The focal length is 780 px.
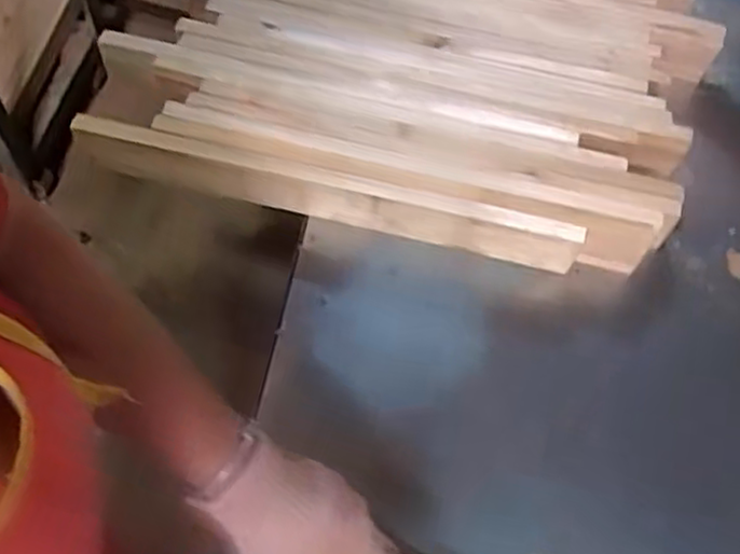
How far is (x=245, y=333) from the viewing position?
5.545ft

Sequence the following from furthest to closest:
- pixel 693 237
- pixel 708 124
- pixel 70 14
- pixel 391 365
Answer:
1. pixel 70 14
2. pixel 708 124
3. pixel 693 237
4. pixel 391 365

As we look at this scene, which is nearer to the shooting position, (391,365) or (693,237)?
(391,365)

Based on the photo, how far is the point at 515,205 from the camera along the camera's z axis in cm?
74.5

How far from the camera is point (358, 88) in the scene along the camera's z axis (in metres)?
0.81

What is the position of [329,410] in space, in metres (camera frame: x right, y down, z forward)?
(-0.036, 0.118, 0.688)

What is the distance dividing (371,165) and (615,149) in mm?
253

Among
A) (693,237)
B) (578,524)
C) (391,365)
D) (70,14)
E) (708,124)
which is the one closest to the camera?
(578,524)

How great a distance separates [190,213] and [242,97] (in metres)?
0.91

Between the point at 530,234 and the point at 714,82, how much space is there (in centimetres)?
38.4

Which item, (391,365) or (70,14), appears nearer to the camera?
(391,365)

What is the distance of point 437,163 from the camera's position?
2.515 feet

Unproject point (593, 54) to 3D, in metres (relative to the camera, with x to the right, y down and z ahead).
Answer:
(0.246, -0.245, 0.855)

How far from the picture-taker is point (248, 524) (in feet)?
1.62

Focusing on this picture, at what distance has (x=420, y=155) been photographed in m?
0.77

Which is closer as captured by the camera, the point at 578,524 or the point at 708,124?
the point at 578,524

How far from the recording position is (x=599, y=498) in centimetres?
66.0

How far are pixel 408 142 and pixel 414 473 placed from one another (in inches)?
12.90

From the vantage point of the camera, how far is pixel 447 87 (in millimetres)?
825

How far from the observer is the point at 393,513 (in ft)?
2.07

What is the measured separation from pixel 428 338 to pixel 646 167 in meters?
0.29

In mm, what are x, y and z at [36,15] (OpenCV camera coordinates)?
(-781, -612, 1817)

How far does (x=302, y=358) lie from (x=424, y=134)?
0.853 ft
